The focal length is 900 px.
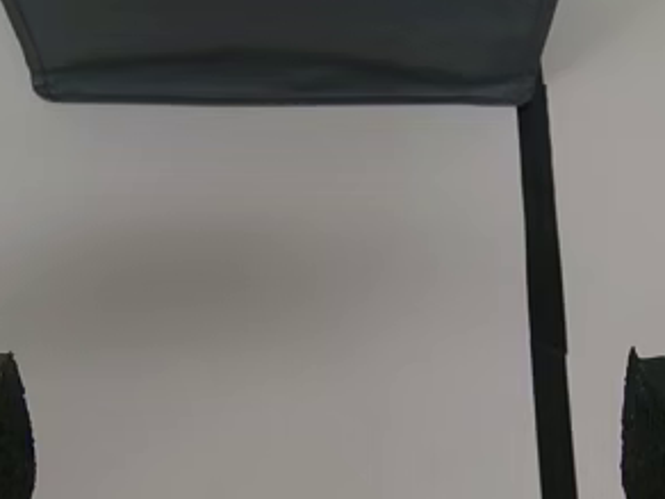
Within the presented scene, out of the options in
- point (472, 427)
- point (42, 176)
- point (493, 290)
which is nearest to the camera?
point (472, 427)

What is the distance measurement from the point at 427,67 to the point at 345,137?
62 mm

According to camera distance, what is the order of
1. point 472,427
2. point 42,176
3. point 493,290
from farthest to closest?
point 42,176 > point 493,290 > point 472,427

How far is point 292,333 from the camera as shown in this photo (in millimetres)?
470

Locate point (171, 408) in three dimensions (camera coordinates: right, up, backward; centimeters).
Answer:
(-8.0, -8.0, -45.1)

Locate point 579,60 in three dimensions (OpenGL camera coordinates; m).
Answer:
(0.155, 0.117, -0.559)

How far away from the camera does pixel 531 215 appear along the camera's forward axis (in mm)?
504

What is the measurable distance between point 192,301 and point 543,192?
20.7cm

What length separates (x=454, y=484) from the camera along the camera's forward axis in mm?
429

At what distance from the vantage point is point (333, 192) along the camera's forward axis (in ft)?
1.683

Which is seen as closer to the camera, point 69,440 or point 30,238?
point 69,440

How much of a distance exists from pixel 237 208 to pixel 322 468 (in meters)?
0.157

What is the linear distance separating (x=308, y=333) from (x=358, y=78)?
0.156 meters

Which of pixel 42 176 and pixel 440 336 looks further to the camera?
pixel 42 176

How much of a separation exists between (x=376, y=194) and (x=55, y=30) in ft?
0.642

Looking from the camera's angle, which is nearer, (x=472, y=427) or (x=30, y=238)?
(x=472, y=427)

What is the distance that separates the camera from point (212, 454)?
439 mm

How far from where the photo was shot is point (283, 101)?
54.1 cm

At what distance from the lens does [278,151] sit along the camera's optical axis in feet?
1.729

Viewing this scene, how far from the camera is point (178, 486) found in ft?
1.415

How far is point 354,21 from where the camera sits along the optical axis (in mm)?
484

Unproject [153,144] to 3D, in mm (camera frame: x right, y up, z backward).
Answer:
(-102, 59, -530)

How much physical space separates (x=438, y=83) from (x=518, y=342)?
165 millimetres
